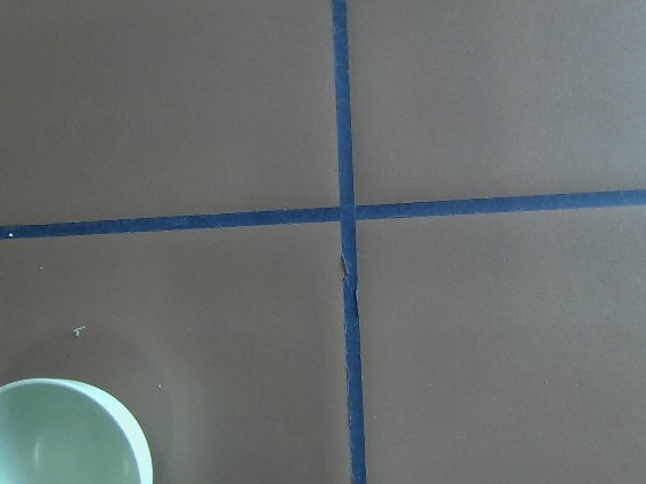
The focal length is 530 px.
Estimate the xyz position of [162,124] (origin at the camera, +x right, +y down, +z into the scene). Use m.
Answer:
(-0.117, -0.086, 0.384)

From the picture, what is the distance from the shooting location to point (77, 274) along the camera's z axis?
386 mm

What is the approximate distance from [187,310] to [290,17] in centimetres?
22.2

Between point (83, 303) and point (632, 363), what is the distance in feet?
1.24

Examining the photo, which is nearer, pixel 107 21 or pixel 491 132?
pixel 491 132

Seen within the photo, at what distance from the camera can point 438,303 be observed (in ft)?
1.18

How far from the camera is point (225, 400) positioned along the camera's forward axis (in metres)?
0.37

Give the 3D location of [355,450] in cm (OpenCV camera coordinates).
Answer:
(2.2, 14.1, 36.1)

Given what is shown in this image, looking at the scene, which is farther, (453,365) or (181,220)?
(181,220)

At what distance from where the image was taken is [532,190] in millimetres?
357

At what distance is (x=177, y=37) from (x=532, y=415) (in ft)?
1.19

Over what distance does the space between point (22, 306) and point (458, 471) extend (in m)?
0.33

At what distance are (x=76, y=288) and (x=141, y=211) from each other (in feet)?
0.24

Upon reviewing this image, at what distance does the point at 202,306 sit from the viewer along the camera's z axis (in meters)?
0.38

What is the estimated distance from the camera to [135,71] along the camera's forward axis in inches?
15.28

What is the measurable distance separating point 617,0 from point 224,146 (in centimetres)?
28.5

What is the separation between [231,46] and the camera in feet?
1.25

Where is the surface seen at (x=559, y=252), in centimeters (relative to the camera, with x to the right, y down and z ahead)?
(15.6, 0.7, 35.4)

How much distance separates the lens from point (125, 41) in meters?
0.39

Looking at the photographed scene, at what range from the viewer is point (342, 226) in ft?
1.21
